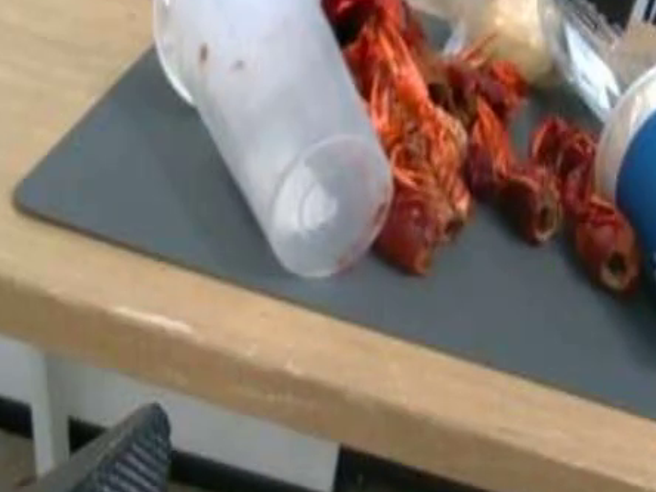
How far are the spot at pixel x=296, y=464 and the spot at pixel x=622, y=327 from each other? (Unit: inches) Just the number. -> 34.4
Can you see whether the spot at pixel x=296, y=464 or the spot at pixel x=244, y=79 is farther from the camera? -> spot at pixel x=296, y=464
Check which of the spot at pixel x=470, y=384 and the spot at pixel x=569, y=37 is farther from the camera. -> spot at pixel x=569, y=37
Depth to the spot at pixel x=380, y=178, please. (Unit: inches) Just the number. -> 11.7
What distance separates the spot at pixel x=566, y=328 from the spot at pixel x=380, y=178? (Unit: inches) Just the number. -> 4.0
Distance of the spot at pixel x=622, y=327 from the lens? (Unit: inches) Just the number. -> 12.9
